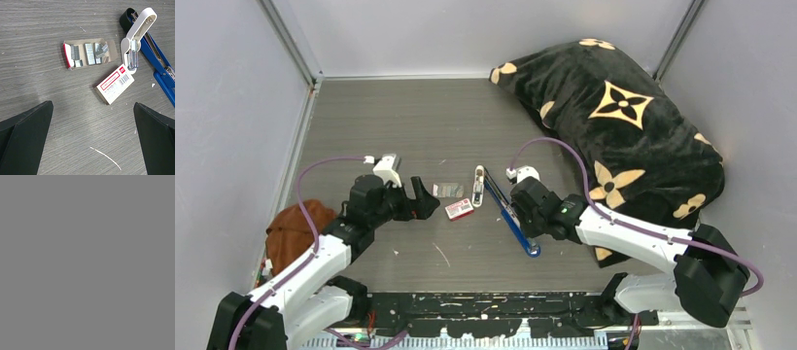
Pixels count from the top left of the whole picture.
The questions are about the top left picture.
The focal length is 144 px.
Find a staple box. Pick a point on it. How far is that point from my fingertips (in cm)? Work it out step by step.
Where the fingertips would meet: pixel (92, 104), depth ≈ 14.9 cm
Staple box: pixel (115, 84), depth ≈ 24.0 cm
Ahead = object depth - fingertip depth = 24.0 - 14.9 = 9.1 cm
Right of the fingertips ≈ 3.6 cm
Down from the fingertips ≈ -2.4 cm
Distance = √(ahead² + right² + down²) = √(9.1² + 3.6² + (-2.4)²) = 10.1 cm
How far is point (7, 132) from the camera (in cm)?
7.3
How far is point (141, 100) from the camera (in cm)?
28.7
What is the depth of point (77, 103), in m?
0.225
